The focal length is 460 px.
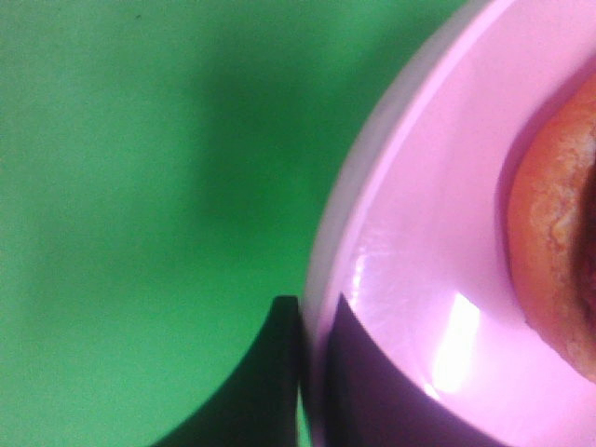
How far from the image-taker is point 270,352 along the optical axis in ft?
0.28

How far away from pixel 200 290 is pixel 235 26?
98 mm

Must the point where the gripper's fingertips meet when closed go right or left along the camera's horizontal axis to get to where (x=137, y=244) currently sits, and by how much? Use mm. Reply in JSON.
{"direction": "left", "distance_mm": 58}

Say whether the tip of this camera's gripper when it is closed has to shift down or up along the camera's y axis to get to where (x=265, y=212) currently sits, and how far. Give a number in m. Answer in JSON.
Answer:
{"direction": "up", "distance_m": 0.029}

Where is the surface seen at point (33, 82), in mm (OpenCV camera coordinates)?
(-81, -38, 144)

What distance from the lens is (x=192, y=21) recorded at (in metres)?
0.16

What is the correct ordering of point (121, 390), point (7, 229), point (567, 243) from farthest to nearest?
point (121, 390) > point (7, 229) > point (567, 243)

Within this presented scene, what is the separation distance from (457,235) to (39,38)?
13.8 cm

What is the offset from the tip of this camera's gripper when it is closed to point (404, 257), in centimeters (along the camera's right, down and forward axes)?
(2.9, -1.7, 0.8)

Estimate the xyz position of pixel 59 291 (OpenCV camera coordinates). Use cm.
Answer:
(-8.1, 2.9, 16.0)

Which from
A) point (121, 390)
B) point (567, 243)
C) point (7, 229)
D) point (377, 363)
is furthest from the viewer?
point (121, 390)

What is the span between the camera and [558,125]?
0.13 meters

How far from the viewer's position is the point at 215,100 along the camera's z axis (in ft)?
0.55

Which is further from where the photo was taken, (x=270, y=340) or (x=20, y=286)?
(x=20, y=286)

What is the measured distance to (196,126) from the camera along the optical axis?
6.58 inches

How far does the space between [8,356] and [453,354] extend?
0.479 ft

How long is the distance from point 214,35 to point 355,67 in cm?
5.9

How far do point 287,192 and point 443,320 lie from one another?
78 mm

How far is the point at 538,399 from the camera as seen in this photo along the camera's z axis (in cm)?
15.8

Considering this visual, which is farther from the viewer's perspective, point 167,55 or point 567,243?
point 167,55

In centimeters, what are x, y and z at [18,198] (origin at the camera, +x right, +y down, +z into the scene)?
(-8.9, -0.2, 14.9)

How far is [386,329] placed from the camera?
129 millimetres

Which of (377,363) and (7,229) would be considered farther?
(7,229)

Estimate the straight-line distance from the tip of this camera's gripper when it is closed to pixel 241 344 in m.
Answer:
0.08

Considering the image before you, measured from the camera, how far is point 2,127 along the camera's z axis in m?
0.14

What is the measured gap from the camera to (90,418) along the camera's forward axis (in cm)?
17.4
